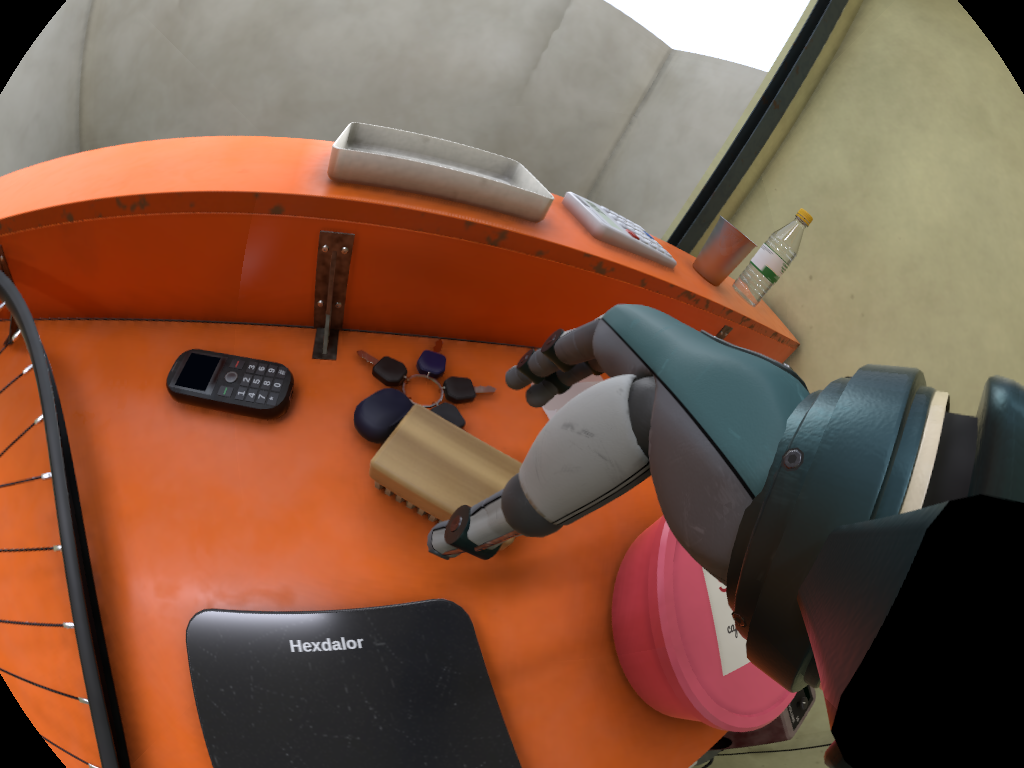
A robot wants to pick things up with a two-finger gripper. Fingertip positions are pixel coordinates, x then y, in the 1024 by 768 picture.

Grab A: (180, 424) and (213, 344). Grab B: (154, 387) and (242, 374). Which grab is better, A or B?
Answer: A

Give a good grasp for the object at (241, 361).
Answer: [[195, 426], [265, 355]]

